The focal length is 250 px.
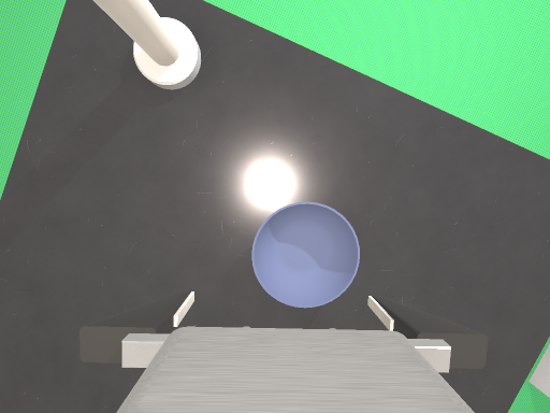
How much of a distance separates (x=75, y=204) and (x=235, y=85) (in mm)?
306

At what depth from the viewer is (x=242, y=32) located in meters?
0.360

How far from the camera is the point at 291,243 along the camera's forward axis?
38.5 cm

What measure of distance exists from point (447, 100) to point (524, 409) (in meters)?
1.531

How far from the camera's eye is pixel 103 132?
1.217 feet

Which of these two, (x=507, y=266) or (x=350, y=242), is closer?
(x=350, y=242)

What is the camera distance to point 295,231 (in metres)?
0.383

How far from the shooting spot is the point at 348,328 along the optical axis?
1.322 feet

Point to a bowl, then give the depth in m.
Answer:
(305, 254), 0.387 m

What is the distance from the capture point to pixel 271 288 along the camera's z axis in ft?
1.185

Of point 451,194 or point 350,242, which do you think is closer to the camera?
point 350,242

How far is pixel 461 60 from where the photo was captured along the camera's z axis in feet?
3.463

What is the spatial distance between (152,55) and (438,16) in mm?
1266

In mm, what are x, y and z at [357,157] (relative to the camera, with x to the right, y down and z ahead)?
(126, -75, 378)

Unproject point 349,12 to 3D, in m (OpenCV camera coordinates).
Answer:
(0.312, -0.812, 1.034)

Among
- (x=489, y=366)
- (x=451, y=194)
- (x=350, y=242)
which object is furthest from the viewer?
(x=489, y=366)

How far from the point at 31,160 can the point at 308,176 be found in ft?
1.381

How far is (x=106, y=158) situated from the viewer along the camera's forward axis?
375mm
